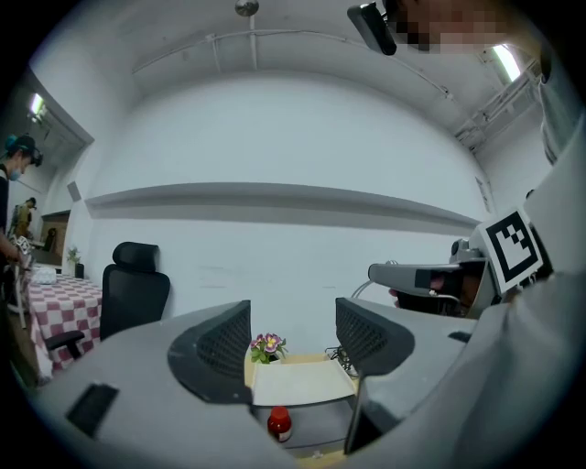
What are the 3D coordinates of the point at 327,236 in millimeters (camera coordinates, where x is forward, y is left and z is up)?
(785, -190, -17)

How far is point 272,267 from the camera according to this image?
28.24 inches

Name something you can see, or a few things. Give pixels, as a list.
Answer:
- bottle [278, 423]
- lid [303, 383]

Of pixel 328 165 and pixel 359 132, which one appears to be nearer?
pixel 328 165

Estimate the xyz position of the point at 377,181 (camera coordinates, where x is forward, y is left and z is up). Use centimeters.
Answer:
(72.6, -49.8, 31.2)

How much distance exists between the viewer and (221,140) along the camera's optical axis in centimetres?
68.8

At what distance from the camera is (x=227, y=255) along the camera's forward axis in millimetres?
704

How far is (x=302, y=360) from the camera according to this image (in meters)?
0.44

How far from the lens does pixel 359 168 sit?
2.406 ft

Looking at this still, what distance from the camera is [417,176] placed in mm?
802

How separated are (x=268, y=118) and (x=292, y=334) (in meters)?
1.33

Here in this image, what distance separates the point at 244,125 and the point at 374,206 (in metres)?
1.01

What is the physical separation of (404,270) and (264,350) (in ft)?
1.47

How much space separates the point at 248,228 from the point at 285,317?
522mm

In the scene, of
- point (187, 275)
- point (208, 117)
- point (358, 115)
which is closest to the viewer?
point (187, 275)

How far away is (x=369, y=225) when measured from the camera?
2.729 feet

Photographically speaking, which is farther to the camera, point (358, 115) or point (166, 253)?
point (358, 115)

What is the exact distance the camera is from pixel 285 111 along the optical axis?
0.80 meters
